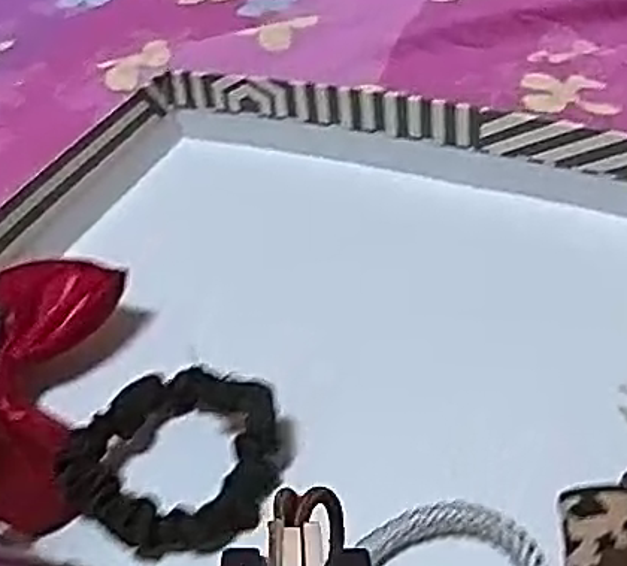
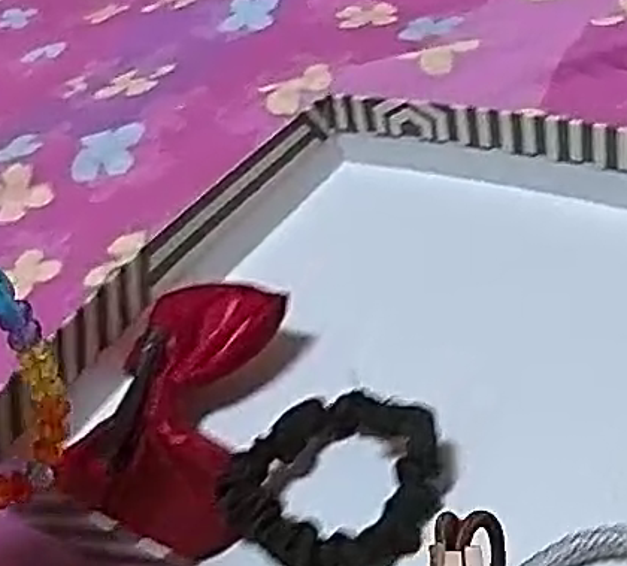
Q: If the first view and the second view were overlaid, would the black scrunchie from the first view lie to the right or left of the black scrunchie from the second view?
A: left
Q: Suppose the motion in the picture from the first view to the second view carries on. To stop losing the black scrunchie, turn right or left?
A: right
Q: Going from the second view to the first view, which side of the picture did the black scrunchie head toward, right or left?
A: left
